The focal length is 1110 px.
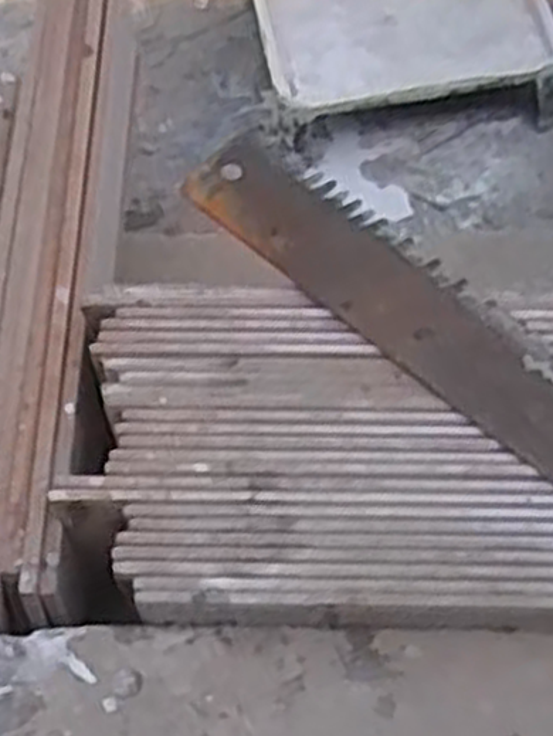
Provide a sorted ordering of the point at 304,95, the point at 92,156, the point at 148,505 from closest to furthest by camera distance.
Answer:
the point at 148,505, the point at 92,156, the point at 304,95

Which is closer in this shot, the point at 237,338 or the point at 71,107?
the point at 237,338

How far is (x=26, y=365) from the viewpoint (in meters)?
0.640

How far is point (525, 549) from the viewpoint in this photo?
1.799ft

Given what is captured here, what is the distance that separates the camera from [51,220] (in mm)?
699

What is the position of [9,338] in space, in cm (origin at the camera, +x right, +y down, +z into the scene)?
(-16.1, -1.8, 66.0)

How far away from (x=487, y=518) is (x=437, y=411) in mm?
63

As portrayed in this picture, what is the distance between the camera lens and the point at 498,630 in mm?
566

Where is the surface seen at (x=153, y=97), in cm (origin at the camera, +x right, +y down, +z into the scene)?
(-12.9, -28.3, 116.5)

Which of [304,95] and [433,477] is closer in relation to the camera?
[433,477]

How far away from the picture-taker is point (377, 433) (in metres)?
0.579

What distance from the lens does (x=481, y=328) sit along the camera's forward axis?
60.7 cm

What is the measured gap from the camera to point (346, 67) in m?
1.106

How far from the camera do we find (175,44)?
119.2 centimetres

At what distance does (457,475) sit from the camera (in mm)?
568

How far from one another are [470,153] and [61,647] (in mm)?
725

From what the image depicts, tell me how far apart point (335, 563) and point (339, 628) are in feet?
0.141

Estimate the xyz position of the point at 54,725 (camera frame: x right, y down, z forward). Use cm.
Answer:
(-11.0, 17.8, 53.9)

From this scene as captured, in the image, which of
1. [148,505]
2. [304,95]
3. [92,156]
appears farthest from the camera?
[304,95]

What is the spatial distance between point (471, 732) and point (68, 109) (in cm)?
46.6

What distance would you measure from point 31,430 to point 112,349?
0.225 feet

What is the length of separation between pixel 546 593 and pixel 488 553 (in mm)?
32
